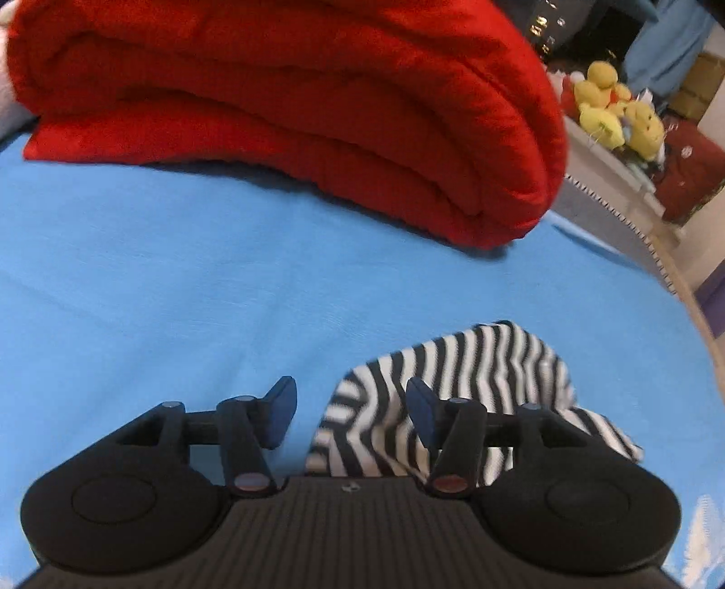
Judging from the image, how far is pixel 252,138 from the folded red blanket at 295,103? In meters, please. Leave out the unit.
0.052

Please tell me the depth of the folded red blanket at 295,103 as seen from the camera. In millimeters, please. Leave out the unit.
195

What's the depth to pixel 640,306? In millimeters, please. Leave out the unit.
449

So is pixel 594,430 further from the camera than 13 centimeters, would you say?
yes

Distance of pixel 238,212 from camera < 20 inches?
yes

